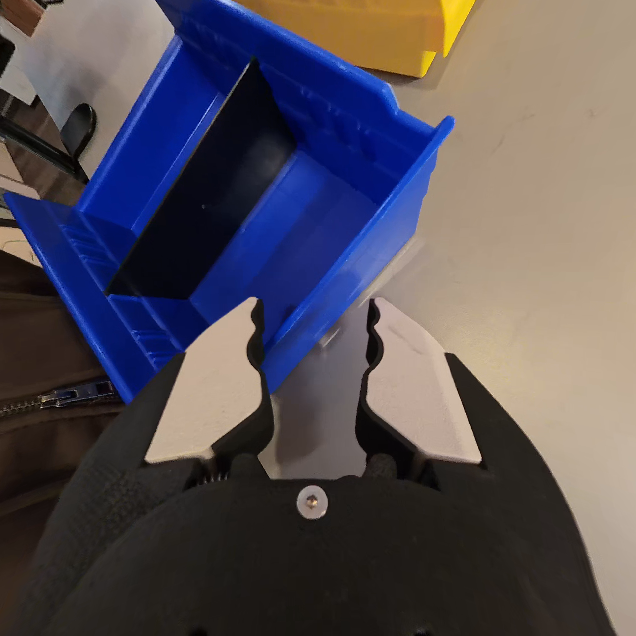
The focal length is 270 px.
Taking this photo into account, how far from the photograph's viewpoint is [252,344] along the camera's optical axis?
0.098 m

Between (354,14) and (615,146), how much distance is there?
7.54 inches

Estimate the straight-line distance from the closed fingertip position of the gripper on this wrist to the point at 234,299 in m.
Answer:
0.139

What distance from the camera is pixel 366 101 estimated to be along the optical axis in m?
0.128

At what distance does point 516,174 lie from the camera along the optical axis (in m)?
0.184

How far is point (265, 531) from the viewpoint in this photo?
0.151ft

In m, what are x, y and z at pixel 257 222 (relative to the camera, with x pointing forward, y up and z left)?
(0.254, 0.091, 0.057)

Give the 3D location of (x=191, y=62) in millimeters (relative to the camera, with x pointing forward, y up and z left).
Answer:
(253, 242, 120)

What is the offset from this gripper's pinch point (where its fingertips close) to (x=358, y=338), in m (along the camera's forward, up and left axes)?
(0.071, -0.025, -0.034)

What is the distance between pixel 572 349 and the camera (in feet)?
0.546

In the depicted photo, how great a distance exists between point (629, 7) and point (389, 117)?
0.645 ft

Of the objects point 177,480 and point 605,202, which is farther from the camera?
point 605,202

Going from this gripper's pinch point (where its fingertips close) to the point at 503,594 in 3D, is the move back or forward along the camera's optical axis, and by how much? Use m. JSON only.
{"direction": "back", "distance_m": 0.105}

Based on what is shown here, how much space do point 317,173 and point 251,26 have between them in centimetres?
10.1

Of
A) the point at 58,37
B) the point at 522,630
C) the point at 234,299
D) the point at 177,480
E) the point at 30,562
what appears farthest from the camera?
the point at 58,37

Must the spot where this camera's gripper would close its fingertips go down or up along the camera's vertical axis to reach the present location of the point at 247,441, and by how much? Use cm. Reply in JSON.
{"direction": "down", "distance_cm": 4.1}

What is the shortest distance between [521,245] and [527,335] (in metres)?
0.060

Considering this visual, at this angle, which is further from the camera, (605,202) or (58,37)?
(58,37)

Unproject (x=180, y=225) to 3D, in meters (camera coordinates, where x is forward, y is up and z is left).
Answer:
(0.209, 0.072, 0.108)

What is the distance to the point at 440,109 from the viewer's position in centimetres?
20.5

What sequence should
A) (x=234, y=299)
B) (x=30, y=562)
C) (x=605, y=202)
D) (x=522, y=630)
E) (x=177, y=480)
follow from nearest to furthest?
(x=522, y=630)
(x=177, y=480)
(x=30, y=562)
(x=605, y=202)
(x=234, y=299)

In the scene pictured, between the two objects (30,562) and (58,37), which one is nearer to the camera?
(30,562)

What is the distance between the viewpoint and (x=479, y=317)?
0.186 m

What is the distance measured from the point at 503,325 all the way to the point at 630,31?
7.79 inches

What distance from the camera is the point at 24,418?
0.158 metres

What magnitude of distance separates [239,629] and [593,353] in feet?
0.721

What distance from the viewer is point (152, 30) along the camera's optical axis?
0.336 meters
